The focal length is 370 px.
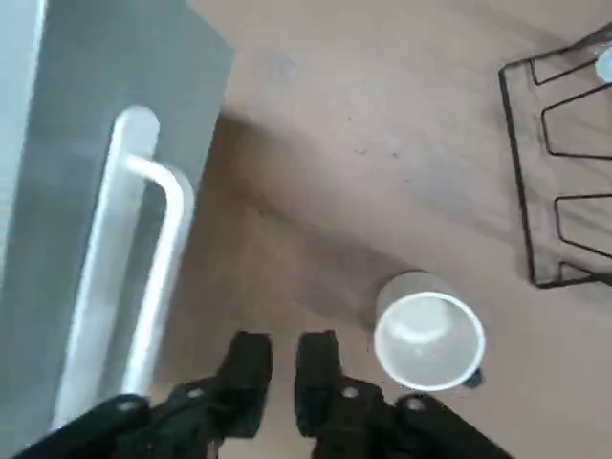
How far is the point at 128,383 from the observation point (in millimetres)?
177

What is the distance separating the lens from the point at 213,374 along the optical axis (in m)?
0.466

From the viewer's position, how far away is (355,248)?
0.412 metres

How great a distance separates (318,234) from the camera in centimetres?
41.6

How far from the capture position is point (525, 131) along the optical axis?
367 millimetres

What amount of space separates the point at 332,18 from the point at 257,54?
3.36 inches

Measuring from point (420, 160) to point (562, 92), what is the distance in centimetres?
14.7

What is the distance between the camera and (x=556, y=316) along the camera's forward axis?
0.392m

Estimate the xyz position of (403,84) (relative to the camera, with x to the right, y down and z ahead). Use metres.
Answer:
(0.096, -0.152, 0.376)

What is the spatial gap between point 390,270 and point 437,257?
0.170 feet

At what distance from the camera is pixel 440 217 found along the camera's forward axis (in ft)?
1.289

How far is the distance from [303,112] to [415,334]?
0.898 ft

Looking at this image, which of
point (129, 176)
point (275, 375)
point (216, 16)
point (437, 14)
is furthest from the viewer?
point (275, 375)

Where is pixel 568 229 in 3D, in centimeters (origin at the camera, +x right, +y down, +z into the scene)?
(26.6, -0.4, 37.6)

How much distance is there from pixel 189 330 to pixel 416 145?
0.345 metres

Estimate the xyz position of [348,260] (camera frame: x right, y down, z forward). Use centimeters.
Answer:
(4.4, 3.0, 41.6)

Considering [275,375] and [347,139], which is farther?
[275,375]

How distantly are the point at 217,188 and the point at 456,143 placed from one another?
0.264 meters

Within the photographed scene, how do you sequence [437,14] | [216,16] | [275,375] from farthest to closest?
[275,375]
[216,16]
[437,14]

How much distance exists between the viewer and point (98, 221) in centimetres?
15.8

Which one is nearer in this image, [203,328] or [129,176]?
[129,176]

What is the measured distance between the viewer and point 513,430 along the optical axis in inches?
16.55
